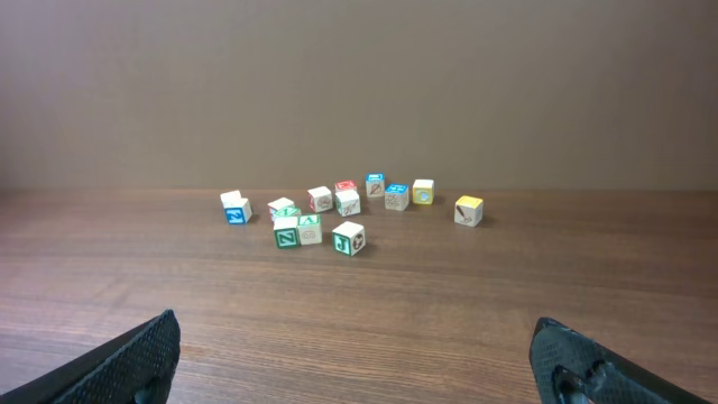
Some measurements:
| camera distance the spot at pixel (250, 130) minus the spot at pixel (454, 84) | 4.0 inches |
| the spot at pixel (454, 84) to the plain brown wall near (359, 90) dist | 5.8 inches |
| 3D dist the spot at pixel (250, 130) to the spot at pixel (549, 93) | 19.1 inches |
| range to the spot at pixel (394, 131) | 23.6 inches |
| the plain brown wall near (359, 90) camera distance | 22.9 inches |
